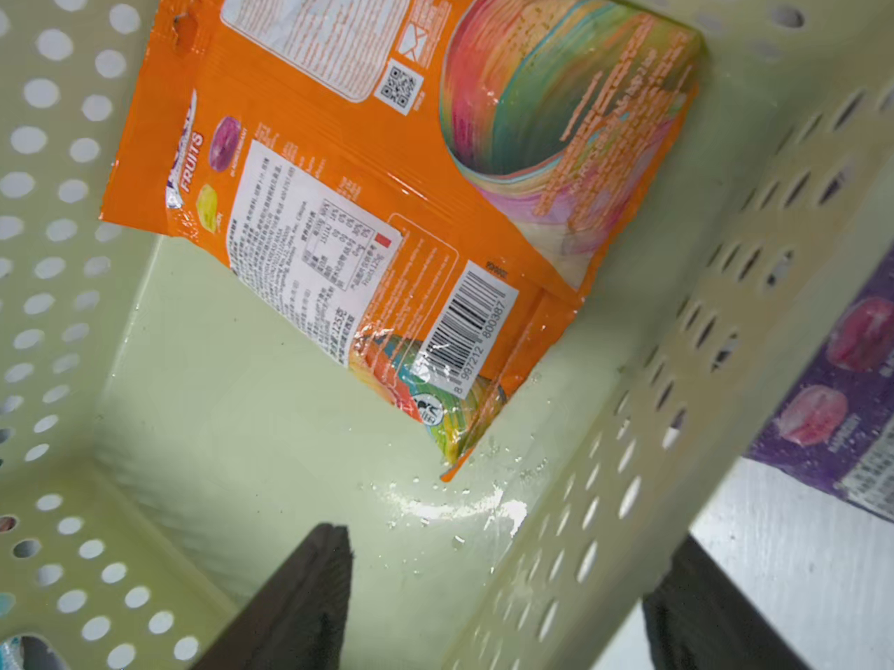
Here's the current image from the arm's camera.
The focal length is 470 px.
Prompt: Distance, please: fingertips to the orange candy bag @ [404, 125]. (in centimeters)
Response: 10.1 centimetres

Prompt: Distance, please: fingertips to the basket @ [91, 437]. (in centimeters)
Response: 22.9 centimetres

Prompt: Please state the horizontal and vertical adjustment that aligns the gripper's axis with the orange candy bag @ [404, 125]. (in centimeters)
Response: left: 1.7 centimetres / up: 6.1 centimetres

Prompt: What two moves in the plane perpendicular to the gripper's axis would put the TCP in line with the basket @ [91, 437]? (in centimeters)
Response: left: 18.4 centimetres / down: 8.5 centimetres

